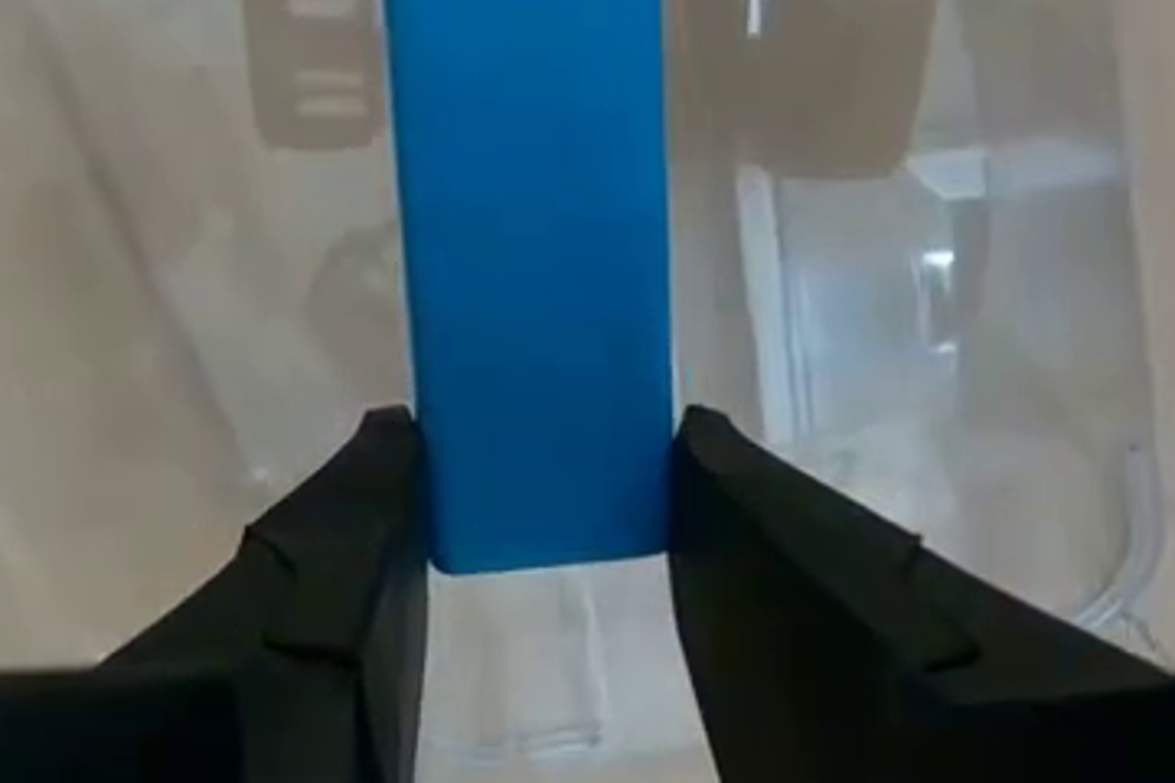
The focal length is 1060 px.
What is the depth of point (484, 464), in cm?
9.8
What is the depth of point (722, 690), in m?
0.086
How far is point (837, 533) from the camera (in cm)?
7.9
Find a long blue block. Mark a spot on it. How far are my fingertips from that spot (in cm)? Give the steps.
Where the fingertips would meet: at (562, 459), depth ≈ 10.9 cm
Long blue block: at (536, 128), depth ≈ 9.2 cm
Ahead = object depth - fingertip depth = 9.2 - 10.9 = -1.7 cm
Right of the fingertips ≈ -0.4 cm
Down from the fingertips ≈ -3.2 cm
Total distance = √(ahead² + right² + down²) = √((-1.7)² + (-0.4)² + (-3.2)²) = 3.6 cm
